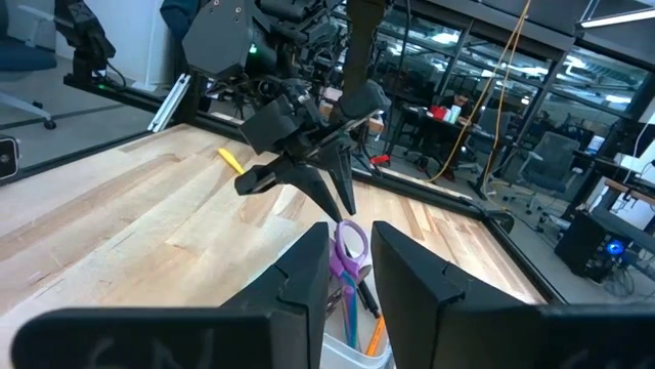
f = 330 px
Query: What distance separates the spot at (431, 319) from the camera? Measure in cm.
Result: 6.5 cm.
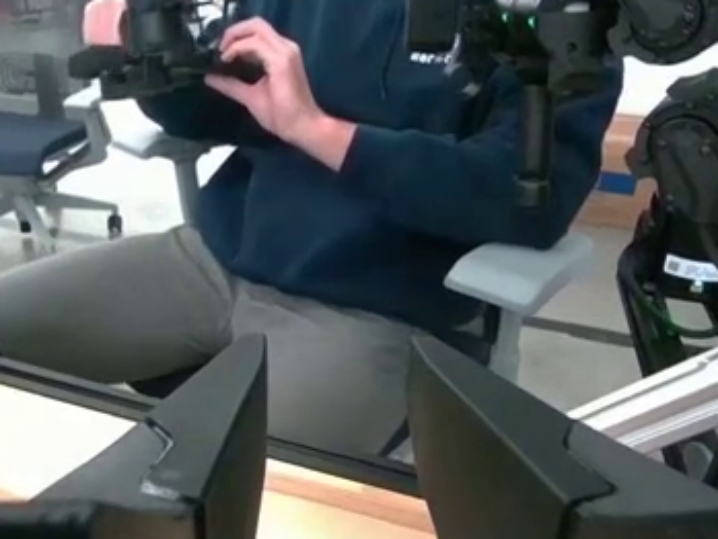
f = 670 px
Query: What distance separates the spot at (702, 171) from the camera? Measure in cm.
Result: 41.6 cm.
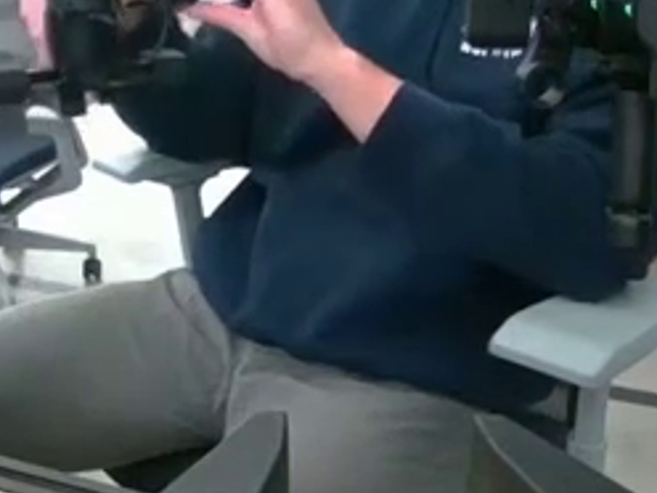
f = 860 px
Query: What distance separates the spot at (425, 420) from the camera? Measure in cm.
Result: 57.9 cm.
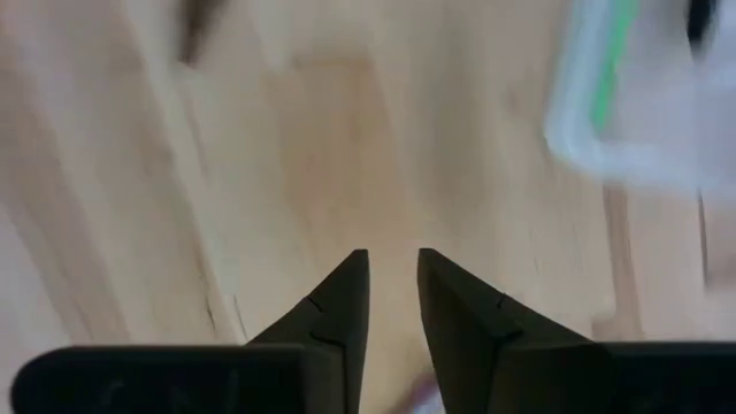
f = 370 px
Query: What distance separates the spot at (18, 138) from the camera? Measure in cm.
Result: 14.9 cm.
